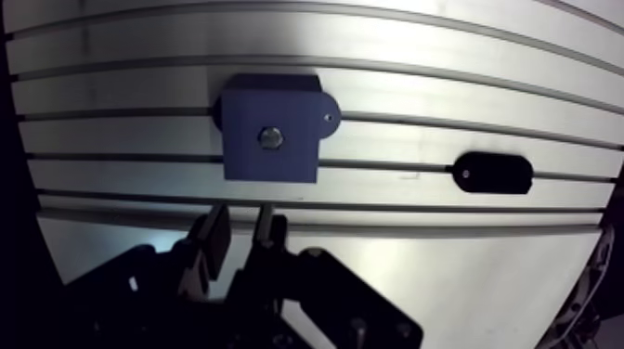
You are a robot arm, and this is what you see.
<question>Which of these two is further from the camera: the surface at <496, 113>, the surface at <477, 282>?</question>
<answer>the surface at <477, 282></answer>
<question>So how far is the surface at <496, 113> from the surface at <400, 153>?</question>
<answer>about 11.3 cm</answer>
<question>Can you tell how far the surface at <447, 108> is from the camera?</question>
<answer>about 32.7 cm</answer>
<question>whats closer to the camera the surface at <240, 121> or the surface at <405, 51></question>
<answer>the surface at <240, 121></answer>
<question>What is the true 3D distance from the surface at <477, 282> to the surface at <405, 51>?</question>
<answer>about 31.1 cm</answer>
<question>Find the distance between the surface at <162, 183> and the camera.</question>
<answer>about 36.0 cm</answer>
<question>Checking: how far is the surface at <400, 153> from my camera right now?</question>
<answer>about 34.9 cm</answer>
